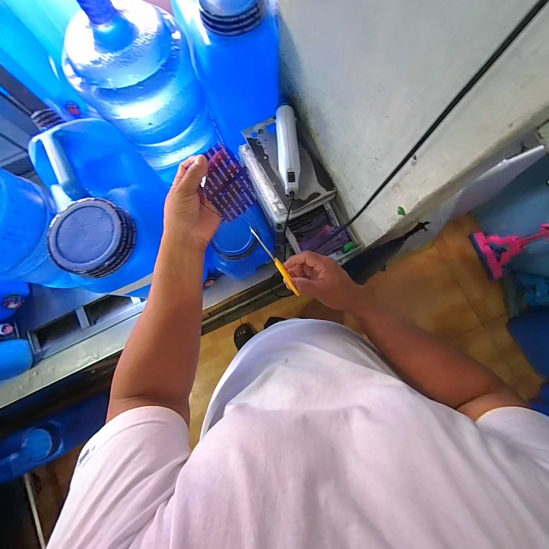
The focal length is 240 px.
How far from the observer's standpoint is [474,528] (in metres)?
0.143

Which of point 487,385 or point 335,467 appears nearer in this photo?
point 335,467

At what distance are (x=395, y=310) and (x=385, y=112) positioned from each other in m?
1.445

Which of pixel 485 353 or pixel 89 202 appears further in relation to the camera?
pixel 485 353

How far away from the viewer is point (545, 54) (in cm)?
16.2

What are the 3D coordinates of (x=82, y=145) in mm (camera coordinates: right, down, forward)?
(-334, -225, 415)

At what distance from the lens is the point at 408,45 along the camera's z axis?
247 millimetres

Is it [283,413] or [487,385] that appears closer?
[283,413]

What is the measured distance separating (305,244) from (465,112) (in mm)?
384

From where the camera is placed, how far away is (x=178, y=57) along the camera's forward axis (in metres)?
0.493

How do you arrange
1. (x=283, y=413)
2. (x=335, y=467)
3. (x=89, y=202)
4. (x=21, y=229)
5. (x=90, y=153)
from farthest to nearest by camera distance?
(x=21, y=229) → (x=90, y=153) → (x=89, y=202) → (x=283, y=413) → (x=335, y=467)

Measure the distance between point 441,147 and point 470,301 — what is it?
1.547 metres

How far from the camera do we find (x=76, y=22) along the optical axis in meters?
0.457

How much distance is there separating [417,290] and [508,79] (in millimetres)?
1455

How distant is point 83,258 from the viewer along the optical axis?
34.9cm

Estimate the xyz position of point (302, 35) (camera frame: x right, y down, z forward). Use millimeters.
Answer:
(47, -398, 397)

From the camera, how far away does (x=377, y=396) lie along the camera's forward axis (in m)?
0.261

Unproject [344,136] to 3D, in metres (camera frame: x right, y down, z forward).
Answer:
(0.123, -0.244, 0.420)

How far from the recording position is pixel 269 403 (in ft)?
0.910

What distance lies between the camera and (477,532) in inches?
5.57

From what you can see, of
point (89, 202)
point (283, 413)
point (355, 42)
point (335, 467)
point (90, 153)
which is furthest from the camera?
point (90, 153)

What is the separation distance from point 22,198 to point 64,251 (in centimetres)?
32.7

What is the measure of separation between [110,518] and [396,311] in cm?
163.2
